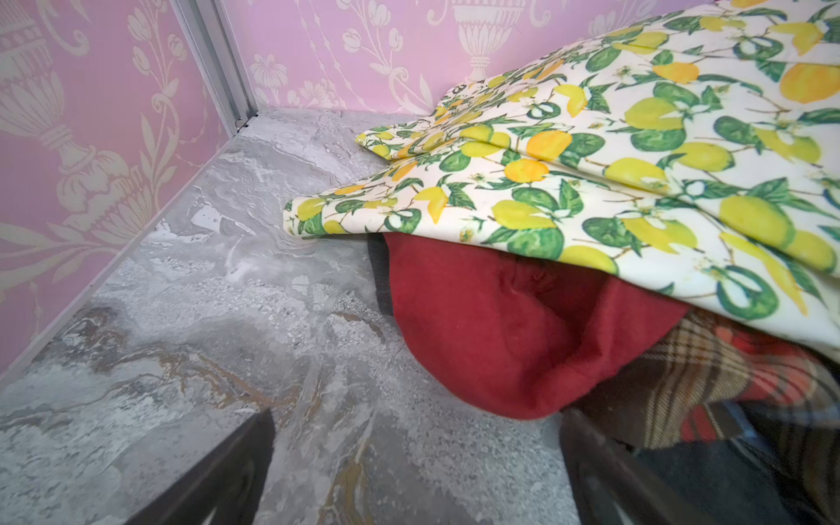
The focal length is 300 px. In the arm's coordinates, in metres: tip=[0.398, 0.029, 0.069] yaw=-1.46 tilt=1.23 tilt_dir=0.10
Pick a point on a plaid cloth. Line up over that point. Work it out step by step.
Plaid cloth: at (722, 381)
Going straight down, the gripper lands at: (410, 469)
Error right in the picture: about 0.106 m
Error up in the picture: about 0.012 m
Picture right, in the arm's axes = (cos(yaw), sin(yaw)) = (cos(-1.46), sin(-1.46)) = (0.111, -0.994)
Picture up, in the arm's axes = (-sin(yaw), cos(yaw)) = (0.994, 0.111)
Move = error right * picture right + error up * picture up = 0.106 * (0.111, -0.994) + 0.012 * (0.994, 0.111) = (0.024, -0.104) m
Target = tip + move = (0.398, 0.029) + (0.024, -0.104) = (0.422, -0.075) m
Distance to move = sqrt(0.024^2 + (-0.104)^2) = 0.107 m
Lined up already (within 0.02 m)? 0.107 >= 0.02, so no
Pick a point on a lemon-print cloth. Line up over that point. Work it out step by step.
Lemon-print cloth: at (643, 157)
Going straight down, the gripper lands at: (410, 469)
Error right in the picture: about 0.106 m
Error up in the picture: about 0.097 m
Picture right, in the arm's axes = (cos(yaw), sin(yaw)) = (cos(-1.46), sin(-1.46)) = (0.111, -0.994)
Picture up, in the arm's axes = (-sin(yaw), cos(yaw)) = (0.994, 0.111)
Move = error right * picture right + error up * picture up = 0.106 * (0.111, -0.994) + 0.097 * (0.994, 0.111) = (0.108, -0.095) m
Target = tip + move = (0.398, 0.029) + (0.108, -0.095) = (0.506, -0.066) m
Distance to move = sqrt(0.108^2 + (-0.095)^2) = 0.144 m
Lined up already (within 0.02 m)? 0.144 >= 0.02, so no
